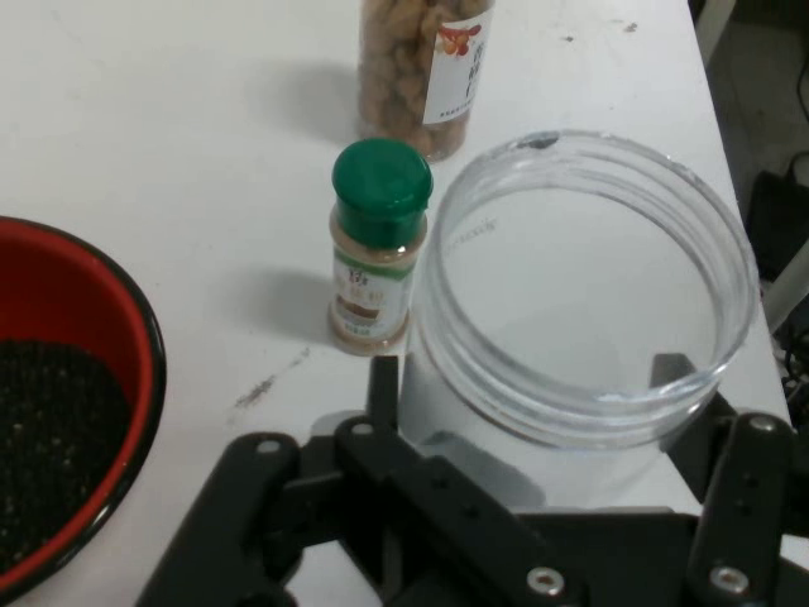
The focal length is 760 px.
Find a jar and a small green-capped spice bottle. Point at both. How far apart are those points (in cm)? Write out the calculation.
Jar: at (422, 44), depth: about 35.4 cm
Small green-capped spice bottle: at (381, 177), depth: about 26.9 cm
Offset in the image plane: about 7.7 cm
Depth offset = 35.4 - 26.9 = 8.5 cm
Total distance = sqrt(offset in the image plane^2 + depth offset^2) = sqrt(7.7^2 + 8.5^2) = 11.5 cm
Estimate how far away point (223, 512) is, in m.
0.116
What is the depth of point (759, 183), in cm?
117.1
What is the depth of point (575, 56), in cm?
48.2
